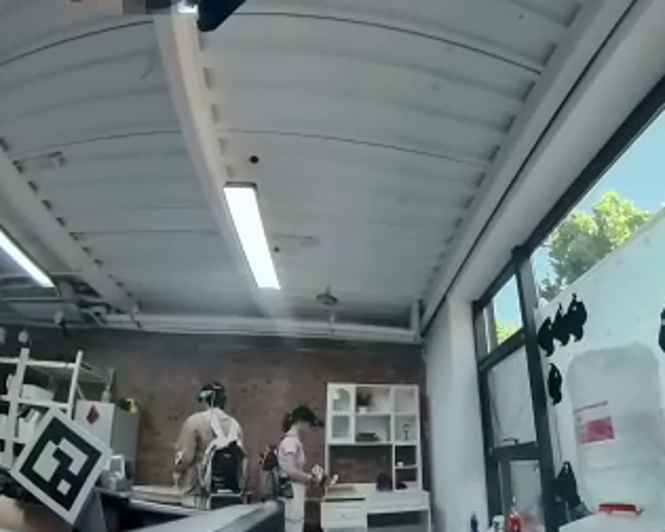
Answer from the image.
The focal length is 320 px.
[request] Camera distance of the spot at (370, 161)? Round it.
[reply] 2.3 meters
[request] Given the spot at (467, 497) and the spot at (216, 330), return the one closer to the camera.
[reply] The spot at (467, 497)
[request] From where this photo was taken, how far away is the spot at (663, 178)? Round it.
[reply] 1.0 meters
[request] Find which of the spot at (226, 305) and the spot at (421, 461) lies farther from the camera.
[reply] The spot at (226, 305)
